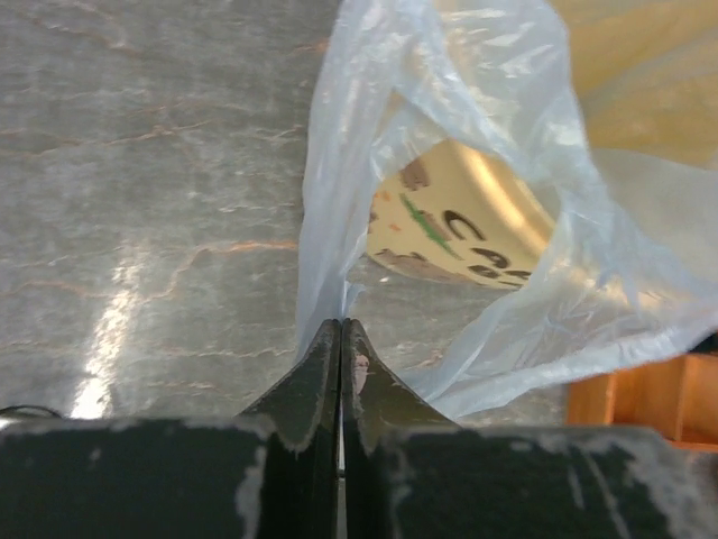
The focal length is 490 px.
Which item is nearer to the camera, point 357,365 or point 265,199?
point 357,365

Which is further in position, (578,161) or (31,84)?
(31,84)

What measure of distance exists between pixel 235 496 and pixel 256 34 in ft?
1.354

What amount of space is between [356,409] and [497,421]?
1.322ft

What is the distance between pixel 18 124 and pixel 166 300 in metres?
0.157

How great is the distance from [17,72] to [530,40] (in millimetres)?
344

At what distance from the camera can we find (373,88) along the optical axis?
0.158 meters

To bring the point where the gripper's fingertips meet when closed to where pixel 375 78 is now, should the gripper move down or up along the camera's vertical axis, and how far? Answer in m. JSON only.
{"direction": "up", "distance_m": 0.081}

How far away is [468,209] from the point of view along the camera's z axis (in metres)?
0.207

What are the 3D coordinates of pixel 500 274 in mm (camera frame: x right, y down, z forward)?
(71, 3, 244)

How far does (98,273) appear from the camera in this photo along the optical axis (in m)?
0.341

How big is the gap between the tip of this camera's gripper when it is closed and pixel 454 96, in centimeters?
8.6

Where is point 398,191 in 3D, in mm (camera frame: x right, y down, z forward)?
(19, -38, 235)

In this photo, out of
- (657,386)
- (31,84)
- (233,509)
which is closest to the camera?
(233,509)

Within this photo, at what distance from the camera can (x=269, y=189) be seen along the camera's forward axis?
383mm

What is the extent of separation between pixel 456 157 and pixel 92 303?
284 millimetres

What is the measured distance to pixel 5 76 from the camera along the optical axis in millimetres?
325

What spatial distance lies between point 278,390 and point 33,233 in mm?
321

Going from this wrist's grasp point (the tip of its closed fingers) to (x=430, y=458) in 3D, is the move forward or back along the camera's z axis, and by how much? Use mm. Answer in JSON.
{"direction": "back", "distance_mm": 117}

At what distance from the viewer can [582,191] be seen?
167 mm

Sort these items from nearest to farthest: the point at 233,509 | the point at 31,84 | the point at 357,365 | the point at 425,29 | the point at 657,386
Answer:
the point at 233,509
the point at 357,365
the point at 425,29
the point at 31,84
the point at 657,386

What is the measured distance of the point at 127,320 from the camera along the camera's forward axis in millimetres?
346

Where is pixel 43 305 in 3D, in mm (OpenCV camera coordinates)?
(-220, 25, 329)

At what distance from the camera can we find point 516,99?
6.38 inches

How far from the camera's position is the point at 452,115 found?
163mm

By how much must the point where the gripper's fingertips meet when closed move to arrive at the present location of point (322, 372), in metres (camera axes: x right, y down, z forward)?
(-0.002, 0.002, -0.049)

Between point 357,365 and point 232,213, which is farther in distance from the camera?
point 232,213
